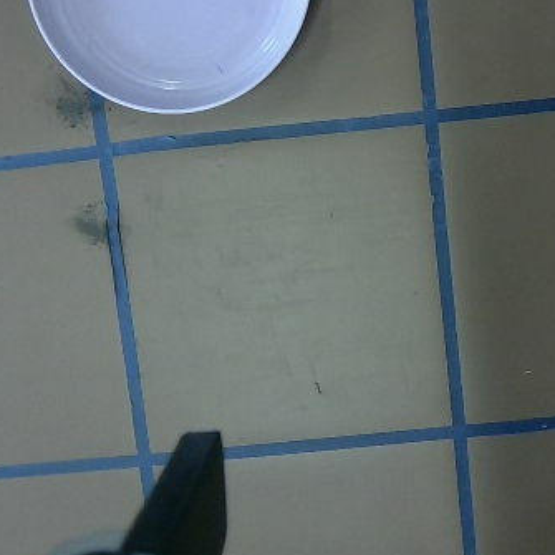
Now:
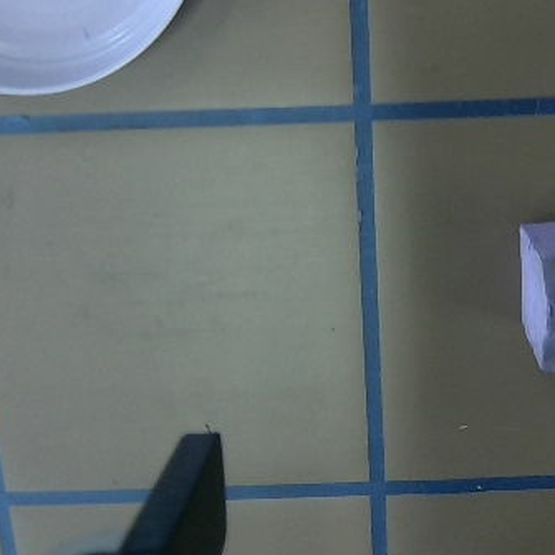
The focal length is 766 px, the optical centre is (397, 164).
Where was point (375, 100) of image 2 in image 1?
[439, 106]
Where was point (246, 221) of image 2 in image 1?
[343, 208]
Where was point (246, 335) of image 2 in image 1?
[346, 303]
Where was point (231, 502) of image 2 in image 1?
[337, 452]
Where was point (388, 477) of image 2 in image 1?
[468, 421]
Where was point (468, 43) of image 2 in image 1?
[508, 58]
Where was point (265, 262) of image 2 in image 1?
[360, 241]
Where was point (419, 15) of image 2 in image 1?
[470, 39]
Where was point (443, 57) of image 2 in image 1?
[489, 69]
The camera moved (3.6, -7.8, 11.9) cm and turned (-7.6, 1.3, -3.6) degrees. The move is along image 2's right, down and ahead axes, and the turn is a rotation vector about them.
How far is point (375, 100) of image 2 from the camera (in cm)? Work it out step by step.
In image 1: (439, 106)
Lens distortion: small
With the camera's turn undone = (439, 106) rotated by (7.6, -1.3, 3.6) degrees = (429, 5)
Shift in y = 5 - 100 = -95 px
Pixels from centre = 5 - 164 = -159 px
Depth = (focal length · move down - pixels from centre · move ahead) / shift = (766 · (-7.8) - (-159) · 11.9) / (-95) = (-5974.8 - (-1892.1)) / (-95) = -4082.7 / (-95) = 43.0 cm
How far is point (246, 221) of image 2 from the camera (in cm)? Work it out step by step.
In image 1: (343, 208)
Lens distortion: small
With the camera's turn undone = (343, 208) rotated by (7.6, -1.3, 3.6) degrees = (326, 102)
Shift in y = 102 - 221 = -119 px
Pixels from centre = 102 - 164 = -62 px
Depth = (focal length · move down - pixels from centre · move ahead) / shift = (766 · (-7.8) - (-62) · 11.9) / (-119) = (-5974.8 - (-737.8)) / (-119) = -5237 / (-119) = 44.0 cm
